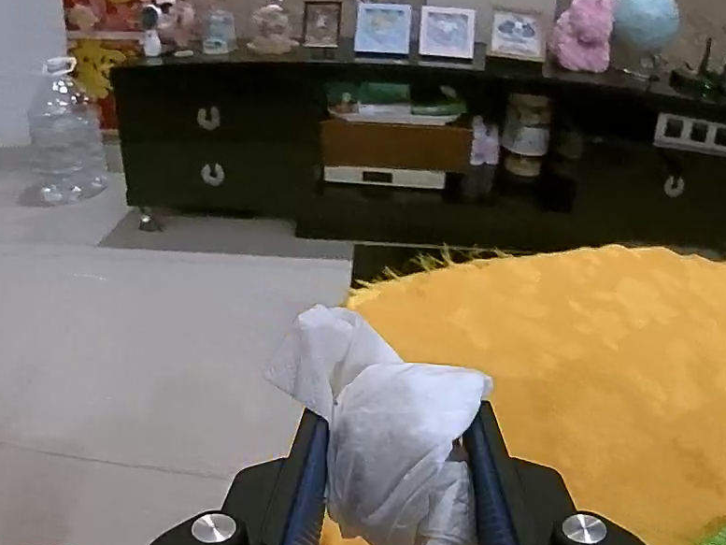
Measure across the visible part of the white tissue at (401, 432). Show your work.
Physical span ≈ 3.9 cm
Edges: (353, 536), (434, 365)
Span in the image = √((434 − 353)² + (536 − 365)²) = 189 px
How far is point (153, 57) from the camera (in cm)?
123.1
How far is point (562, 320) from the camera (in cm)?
50.8
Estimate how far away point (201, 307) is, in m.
1.153
